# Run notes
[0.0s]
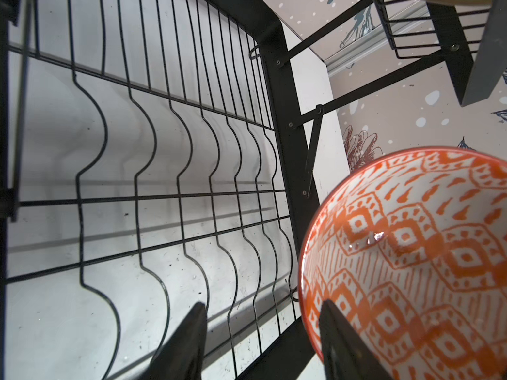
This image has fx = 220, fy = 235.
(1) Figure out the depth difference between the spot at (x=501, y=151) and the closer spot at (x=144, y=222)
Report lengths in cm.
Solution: 29 centimetres
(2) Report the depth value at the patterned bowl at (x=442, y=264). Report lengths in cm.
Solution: 13 centimetres
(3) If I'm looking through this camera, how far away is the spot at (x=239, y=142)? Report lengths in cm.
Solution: 27 centimetres
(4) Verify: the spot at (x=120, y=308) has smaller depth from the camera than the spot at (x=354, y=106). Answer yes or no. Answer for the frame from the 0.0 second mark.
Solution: Yes
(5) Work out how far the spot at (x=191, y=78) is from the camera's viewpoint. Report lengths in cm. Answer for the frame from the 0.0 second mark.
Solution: 23 centimetres
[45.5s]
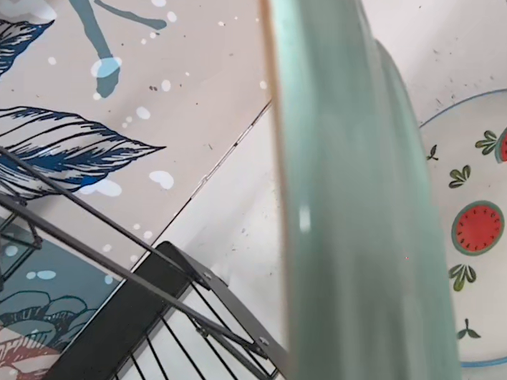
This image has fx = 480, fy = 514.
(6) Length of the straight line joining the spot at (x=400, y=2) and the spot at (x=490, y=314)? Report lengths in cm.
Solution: 42 centimetres
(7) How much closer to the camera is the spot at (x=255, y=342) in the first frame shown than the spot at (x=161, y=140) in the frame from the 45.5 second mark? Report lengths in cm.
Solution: 39 centimetres
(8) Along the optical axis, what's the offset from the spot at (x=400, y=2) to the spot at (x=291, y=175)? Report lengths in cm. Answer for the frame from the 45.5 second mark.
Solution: -50 centimetres
